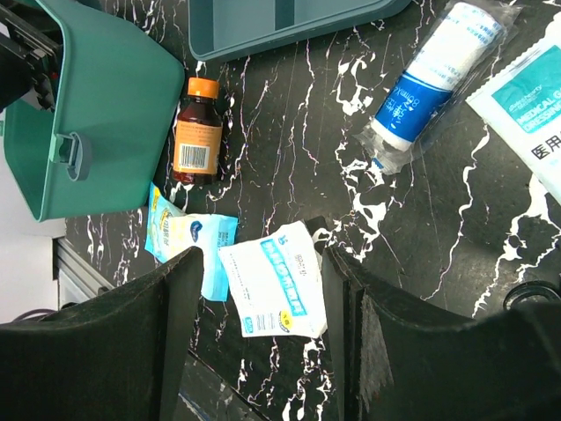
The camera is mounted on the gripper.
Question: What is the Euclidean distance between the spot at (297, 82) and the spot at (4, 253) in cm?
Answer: 67

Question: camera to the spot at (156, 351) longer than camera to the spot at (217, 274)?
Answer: no

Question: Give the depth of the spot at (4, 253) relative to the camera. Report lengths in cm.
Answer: 65

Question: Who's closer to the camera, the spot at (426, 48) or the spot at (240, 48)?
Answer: spot at (426, 48)

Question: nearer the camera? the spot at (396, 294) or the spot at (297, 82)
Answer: spot at (396, 294)

